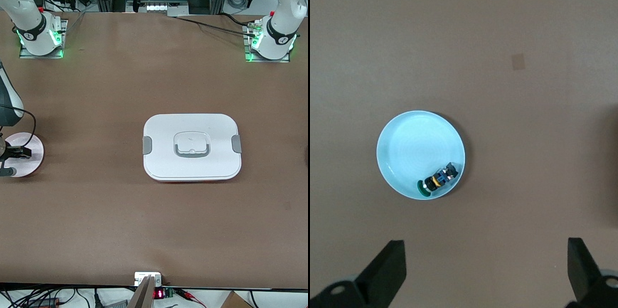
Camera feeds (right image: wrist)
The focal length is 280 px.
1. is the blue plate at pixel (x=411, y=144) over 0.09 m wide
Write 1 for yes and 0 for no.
1
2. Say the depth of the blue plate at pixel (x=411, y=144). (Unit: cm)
57.0
